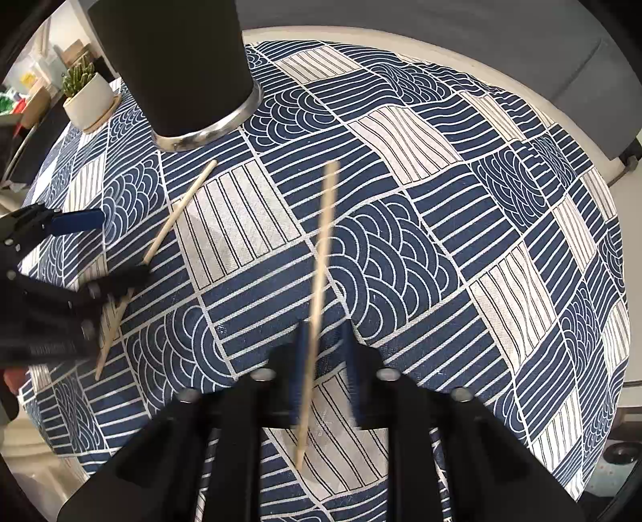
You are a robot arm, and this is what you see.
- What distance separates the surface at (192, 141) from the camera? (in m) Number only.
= 0.169
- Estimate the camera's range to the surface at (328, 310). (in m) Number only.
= 0.134
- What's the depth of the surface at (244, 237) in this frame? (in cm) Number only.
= 14.7
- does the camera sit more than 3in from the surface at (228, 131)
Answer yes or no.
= Yes.
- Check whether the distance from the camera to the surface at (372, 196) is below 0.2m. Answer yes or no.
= Yes.
